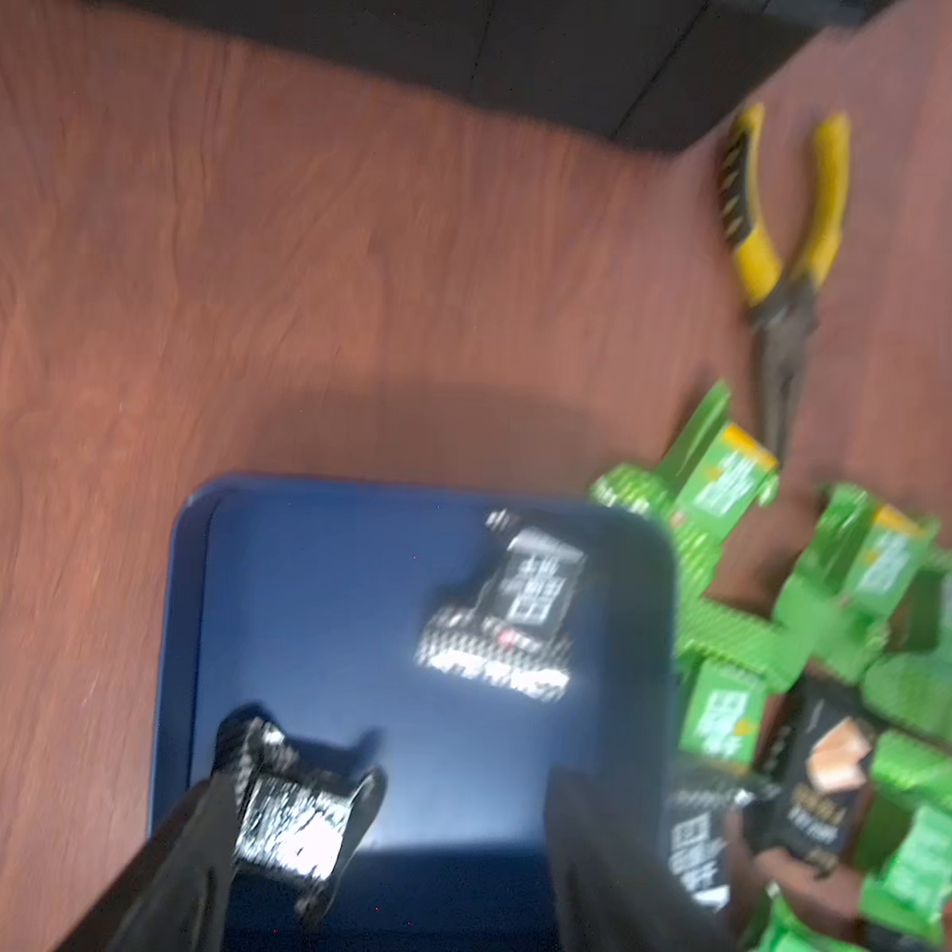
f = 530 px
the black packet at pixel (827,731) estimated length (inches) = 3
breadth of the black packet at pixel (827,731) (inches) = 2
depth at the yellow-handled pliers (inches) = 10
